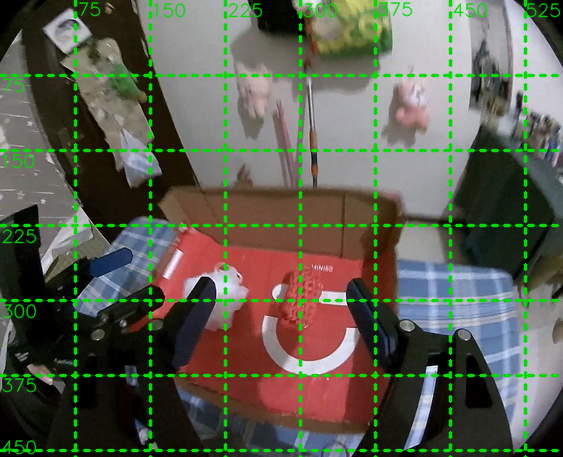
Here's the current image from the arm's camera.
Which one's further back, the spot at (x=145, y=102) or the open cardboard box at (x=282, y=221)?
spot at (x=145, y=102)
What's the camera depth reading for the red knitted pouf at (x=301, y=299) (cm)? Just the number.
27.3
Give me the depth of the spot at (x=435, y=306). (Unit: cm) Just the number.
25.2
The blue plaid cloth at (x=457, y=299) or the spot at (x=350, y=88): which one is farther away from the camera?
spot at (x=350, y=88)
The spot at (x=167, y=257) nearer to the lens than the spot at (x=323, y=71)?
Yes
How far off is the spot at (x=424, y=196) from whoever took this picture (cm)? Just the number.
110.8
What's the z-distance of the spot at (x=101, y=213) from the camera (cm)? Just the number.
84.3
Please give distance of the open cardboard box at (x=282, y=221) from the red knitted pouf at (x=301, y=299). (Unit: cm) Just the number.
11.8
